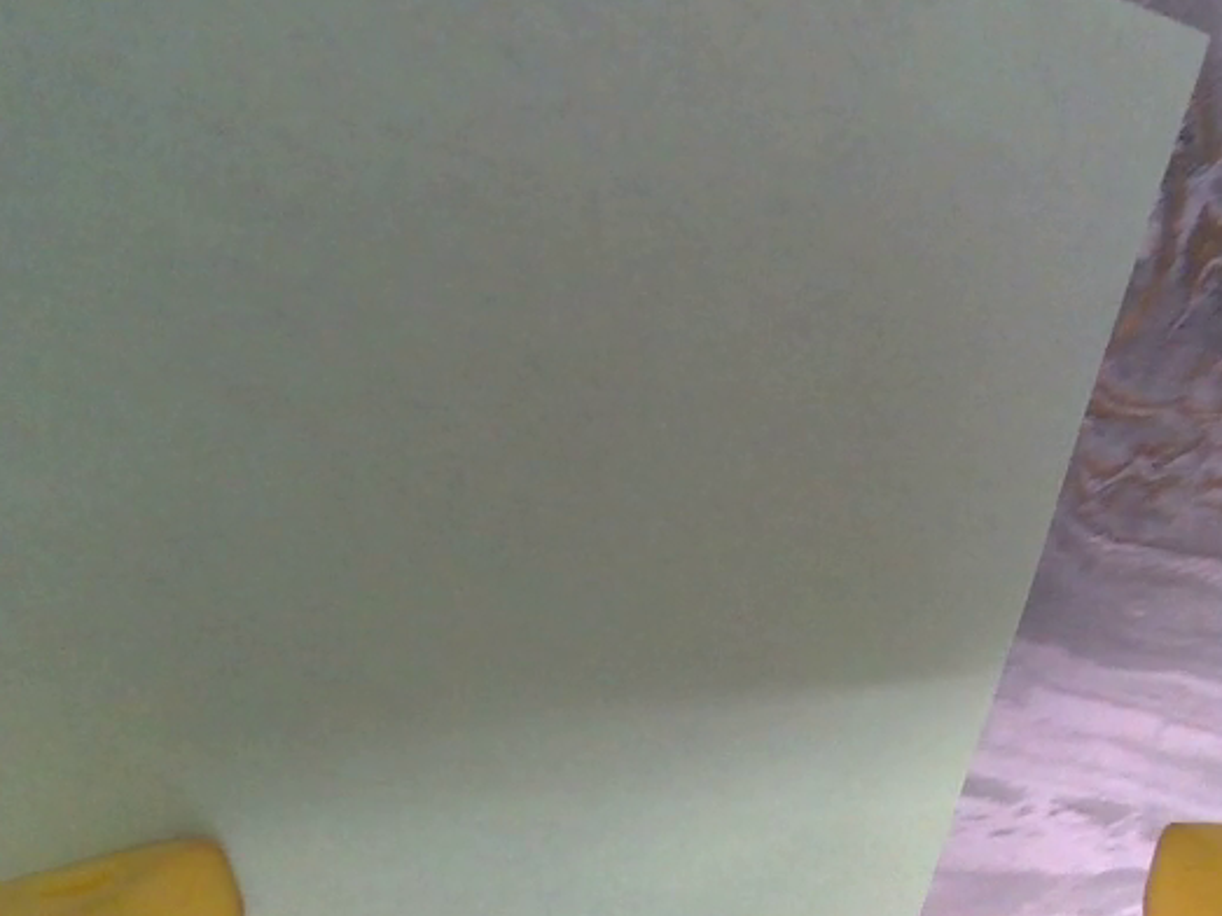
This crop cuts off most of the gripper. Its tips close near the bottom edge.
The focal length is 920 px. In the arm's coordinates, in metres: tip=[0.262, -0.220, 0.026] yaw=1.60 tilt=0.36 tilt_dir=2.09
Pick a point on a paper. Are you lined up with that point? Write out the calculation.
Paper: at (494, 419)
Where the gripper would land: (645, 813)
Gap right in the image: about -0.014 m
Gap up in the image: about 0.046 m
Image right, in the arm's axes = (cos(yaw), sin(yaw)) = (cos(1.60), sin(1.60)) = (-0.029, 1.000)
Image up, in the arm's axes = (-sin(yaw), cos(yaw)) = (-1.000, -0.029)
Move = gap right * image right + gap up * image up = -0.014 * (-0.029, 1.000) + 0.046 * (-1.000, -0.029) = (-0.046, -0.015) m
Goal = tip + move = (0.262, -0.220) + (-0.046, -0.015) = (0.216, -0.235) m
Distance to move = sqrt((-0.046)^2 + (-0.015)^2) = 0.048 m
Lined up (within 0.02 m)? 0.048 >= 0.02, so no
